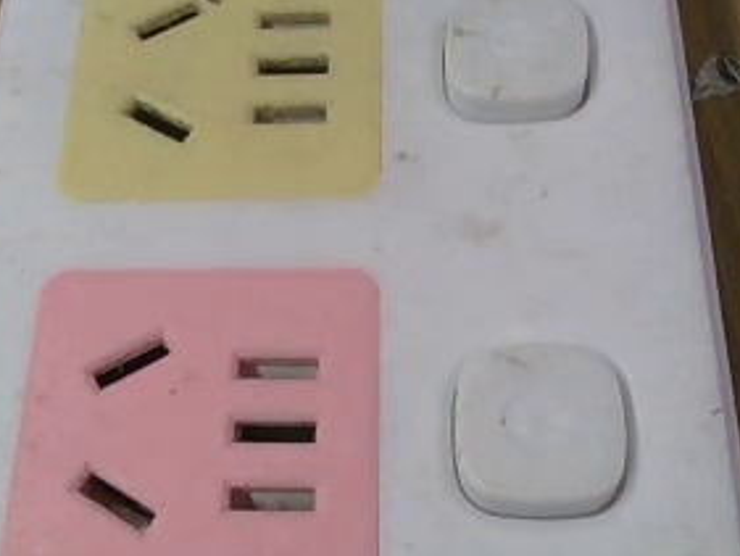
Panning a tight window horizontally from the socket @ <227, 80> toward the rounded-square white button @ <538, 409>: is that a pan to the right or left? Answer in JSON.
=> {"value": "right"}
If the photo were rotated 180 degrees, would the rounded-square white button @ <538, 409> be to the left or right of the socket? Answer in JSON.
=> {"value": "left"}
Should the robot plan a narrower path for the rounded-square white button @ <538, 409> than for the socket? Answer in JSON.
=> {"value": "yes"}
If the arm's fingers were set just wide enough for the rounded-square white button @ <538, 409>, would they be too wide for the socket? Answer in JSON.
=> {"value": "no"}
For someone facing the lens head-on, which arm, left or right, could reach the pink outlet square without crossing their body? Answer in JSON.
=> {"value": "right"}
